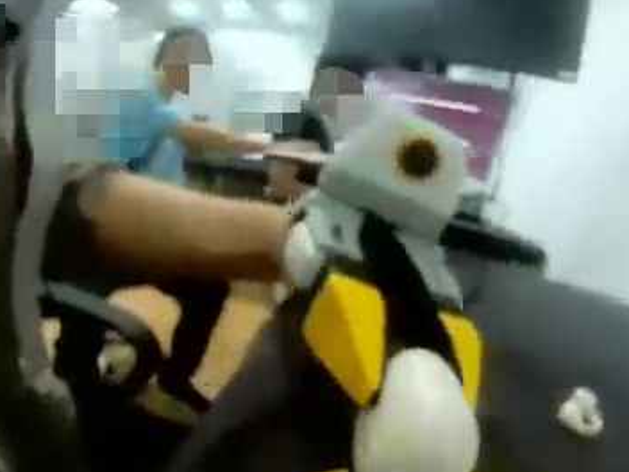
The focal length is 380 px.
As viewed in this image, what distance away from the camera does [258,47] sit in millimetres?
2694

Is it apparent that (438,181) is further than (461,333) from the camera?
Yes

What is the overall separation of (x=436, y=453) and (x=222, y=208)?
271 millimetres

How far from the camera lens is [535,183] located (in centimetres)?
142.9

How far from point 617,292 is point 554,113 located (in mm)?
931

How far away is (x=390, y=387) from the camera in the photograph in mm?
105

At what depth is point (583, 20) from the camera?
1.556 ft

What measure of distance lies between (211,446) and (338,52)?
0.958m

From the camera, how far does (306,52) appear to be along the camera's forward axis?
2.624 metres

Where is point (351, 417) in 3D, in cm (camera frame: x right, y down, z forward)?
(1.4, 8.0, 15.3)

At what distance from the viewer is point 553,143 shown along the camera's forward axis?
51.28 inches

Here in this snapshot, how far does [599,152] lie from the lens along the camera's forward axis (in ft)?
3.049

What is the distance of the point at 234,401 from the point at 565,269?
4.050 feet

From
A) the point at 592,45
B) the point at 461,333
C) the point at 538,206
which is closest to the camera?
the point at 461,333

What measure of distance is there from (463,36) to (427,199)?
0.634 metres

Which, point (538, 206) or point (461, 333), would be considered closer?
point (461, 333)

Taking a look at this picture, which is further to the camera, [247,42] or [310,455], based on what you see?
[247,42]

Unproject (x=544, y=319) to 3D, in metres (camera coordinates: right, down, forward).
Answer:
(0.251, 0.087, 0.353)

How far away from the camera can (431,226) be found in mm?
220

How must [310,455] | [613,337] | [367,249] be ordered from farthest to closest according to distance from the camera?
[613,337] > [367,249] > [310,455]

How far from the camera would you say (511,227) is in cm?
161.9

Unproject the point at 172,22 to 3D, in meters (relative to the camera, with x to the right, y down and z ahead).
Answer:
(-1.355, -1.904, 2.806)

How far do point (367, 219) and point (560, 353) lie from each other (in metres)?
0.212
